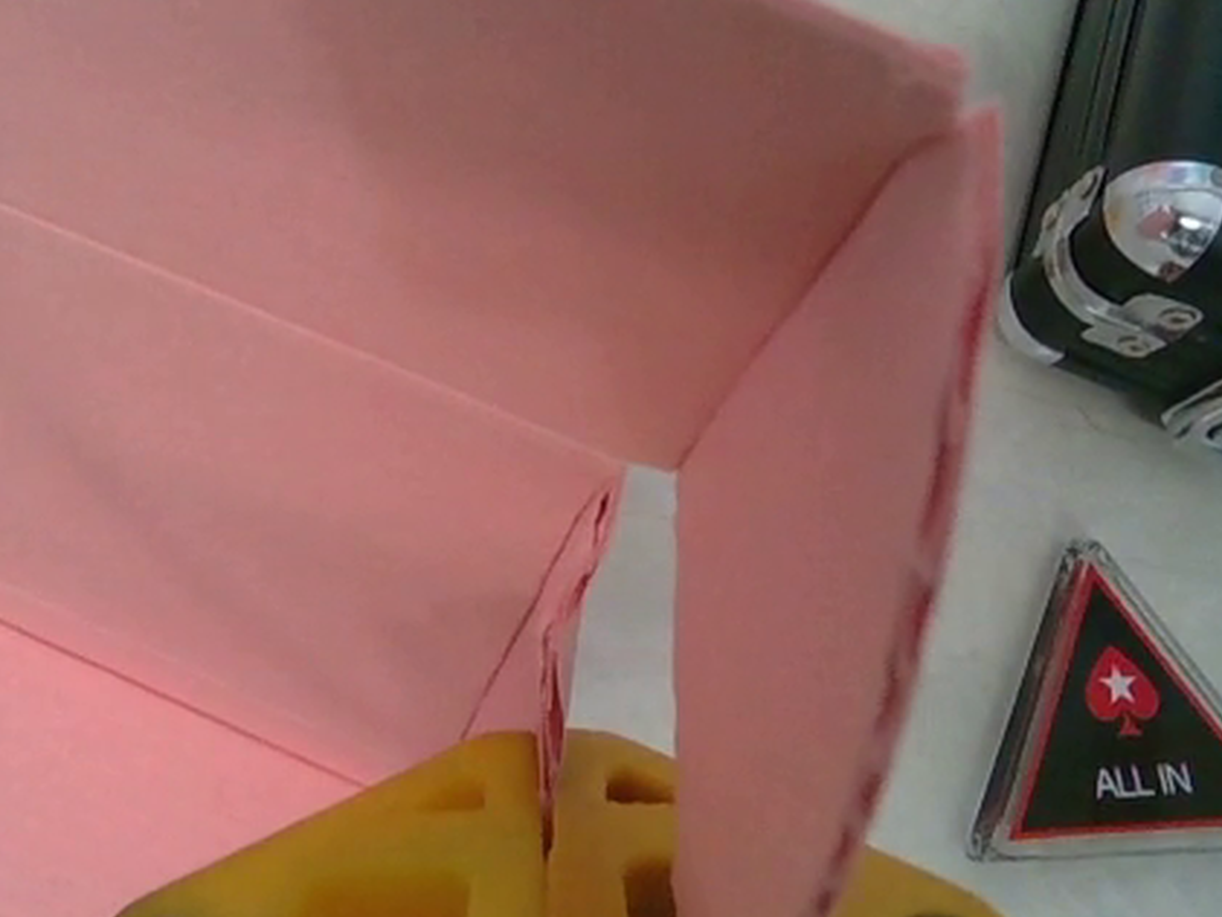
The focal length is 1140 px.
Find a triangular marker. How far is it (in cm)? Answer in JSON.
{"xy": [1124, 758], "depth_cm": 21.7}
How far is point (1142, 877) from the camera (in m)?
0.217
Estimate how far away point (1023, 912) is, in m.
0.212
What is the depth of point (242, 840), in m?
0.193
